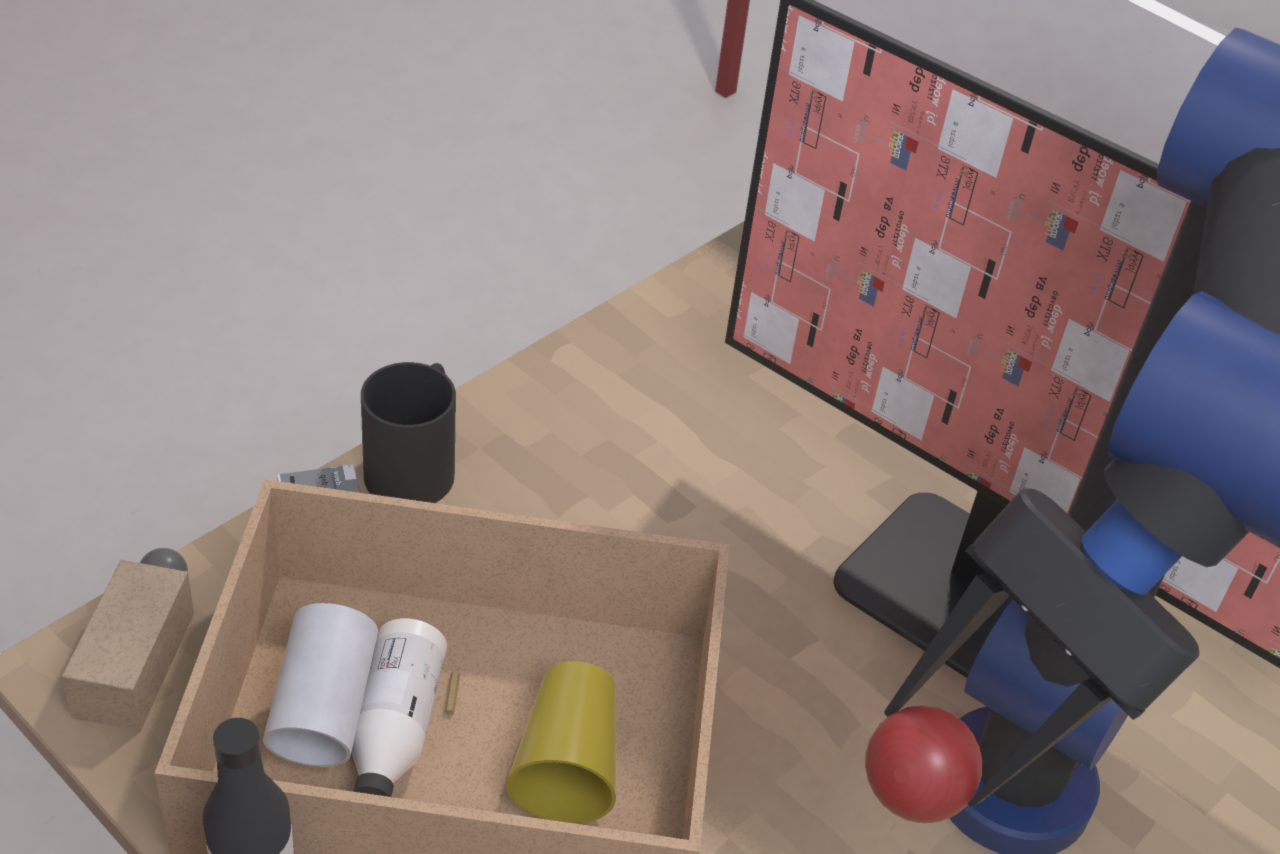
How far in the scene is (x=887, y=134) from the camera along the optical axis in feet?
4.499

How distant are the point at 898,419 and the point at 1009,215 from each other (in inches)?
10.11

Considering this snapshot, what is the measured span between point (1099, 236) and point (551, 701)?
55.9 cm

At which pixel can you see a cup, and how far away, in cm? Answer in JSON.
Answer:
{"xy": [568, 737], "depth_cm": 134.4}

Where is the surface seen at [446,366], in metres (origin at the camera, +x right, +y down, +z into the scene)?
(-0.329, -0.103, 2.925)

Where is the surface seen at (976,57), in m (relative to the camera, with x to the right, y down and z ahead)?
(0.338, -0.371, 1.731)

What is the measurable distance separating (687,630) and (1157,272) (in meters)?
0.518

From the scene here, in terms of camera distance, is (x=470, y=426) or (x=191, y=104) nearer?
(x=470, y=426)

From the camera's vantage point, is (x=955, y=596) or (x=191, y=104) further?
(x=191, y=104)

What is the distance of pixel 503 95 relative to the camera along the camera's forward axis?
3514 millimetres

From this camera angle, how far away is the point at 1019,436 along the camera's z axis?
1449 mm

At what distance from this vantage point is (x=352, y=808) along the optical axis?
125.5 cm

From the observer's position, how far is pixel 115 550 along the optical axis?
257.7 centimetres

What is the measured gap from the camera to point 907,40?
5.855 feet

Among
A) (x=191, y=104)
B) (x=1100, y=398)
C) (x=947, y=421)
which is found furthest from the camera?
(x=191, y=104)

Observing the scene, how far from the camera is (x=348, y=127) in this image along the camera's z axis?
3.389 m

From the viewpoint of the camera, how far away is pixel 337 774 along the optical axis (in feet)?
4.594

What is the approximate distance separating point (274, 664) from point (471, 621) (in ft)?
0.572

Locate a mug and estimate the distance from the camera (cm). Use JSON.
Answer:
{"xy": [321, 685], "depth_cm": 134.3}
